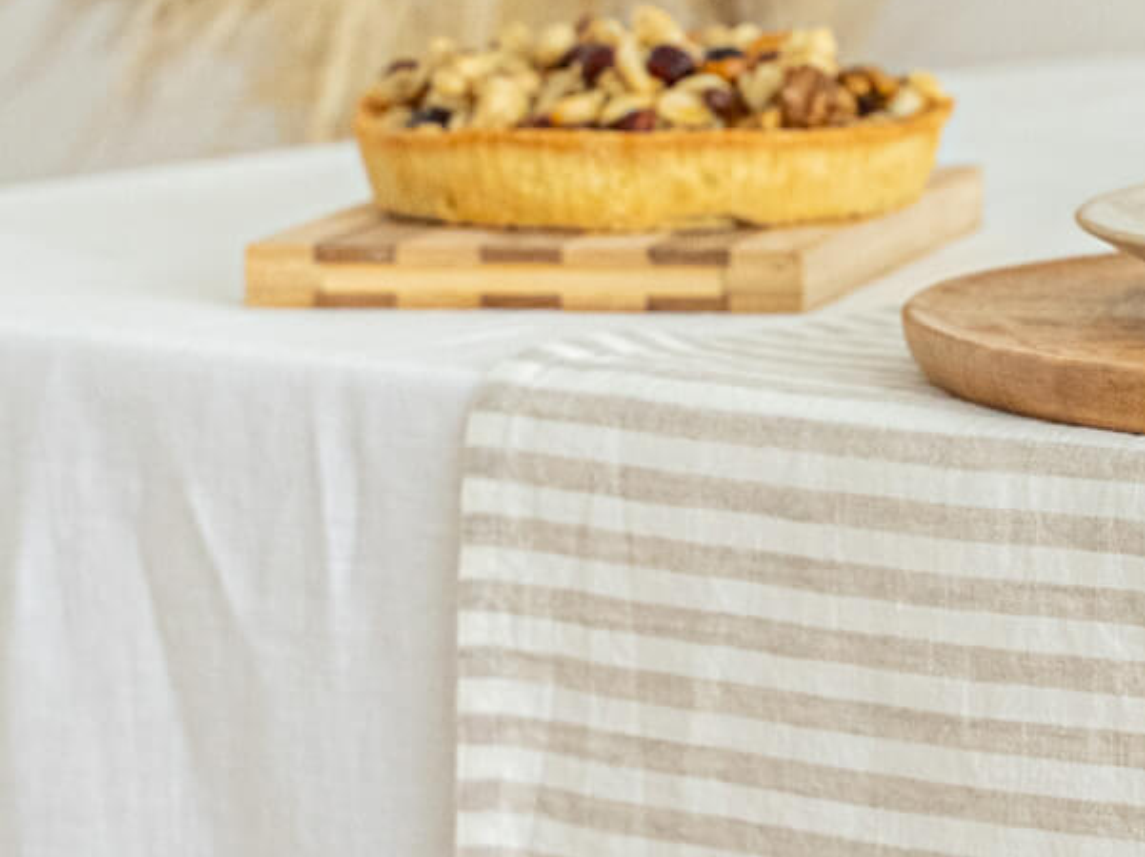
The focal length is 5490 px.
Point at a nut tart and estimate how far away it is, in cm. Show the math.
Position in the image: (641, 128)
Edge pixels: (353, 128), (945, 120)
Span in the image = sqrt((945 - 353)**2 + (128 - 120)**2) = 592 px
True span ~ 16.8 cm
Distance from the camera = focal length * true span / span in the image = 5490 * 16.8 / 592 = 155.8 cm
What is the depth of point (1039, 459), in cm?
128.9
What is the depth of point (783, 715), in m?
1.321
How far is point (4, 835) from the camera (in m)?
1.459
